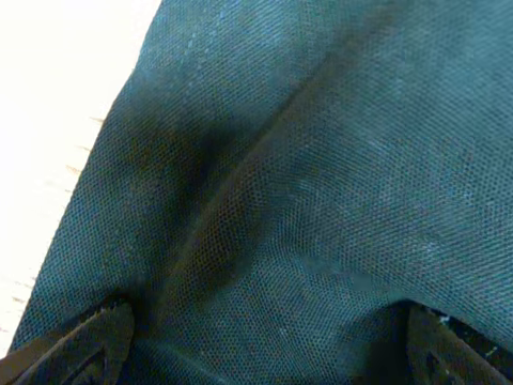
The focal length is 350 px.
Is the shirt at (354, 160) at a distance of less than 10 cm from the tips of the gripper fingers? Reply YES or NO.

YES

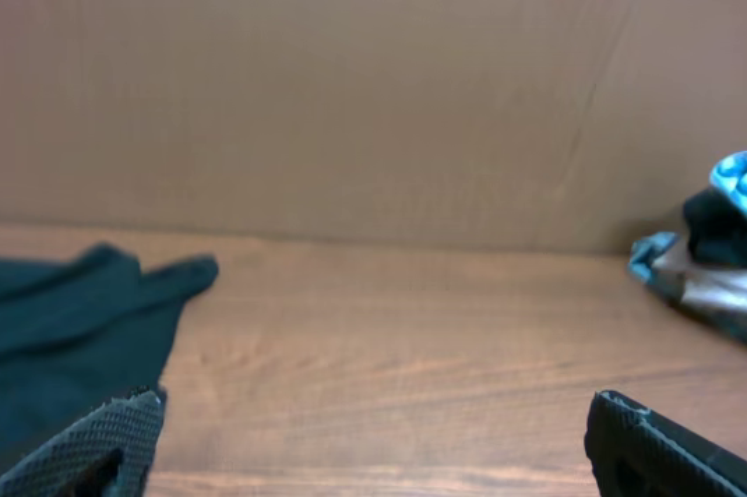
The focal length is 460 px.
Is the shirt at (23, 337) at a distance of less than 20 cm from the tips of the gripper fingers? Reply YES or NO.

NO

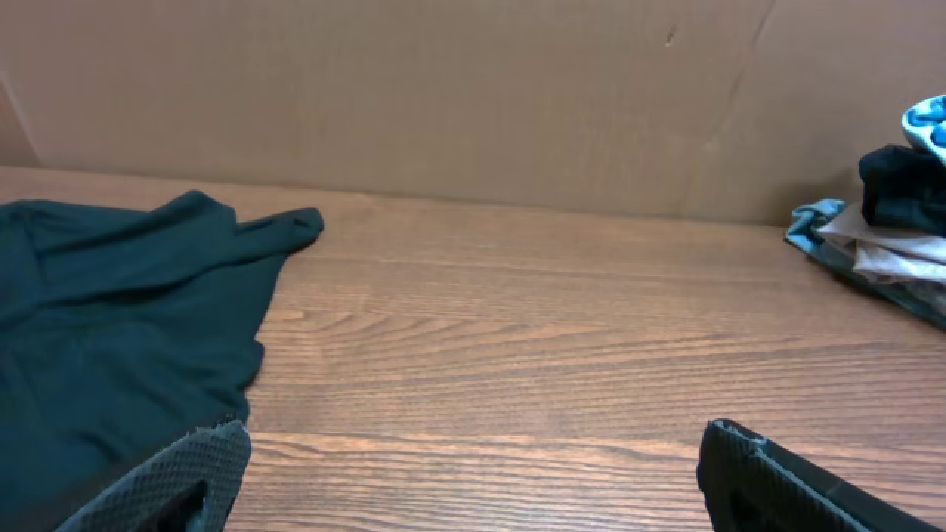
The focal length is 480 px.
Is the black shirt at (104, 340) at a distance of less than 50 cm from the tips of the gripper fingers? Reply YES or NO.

YES

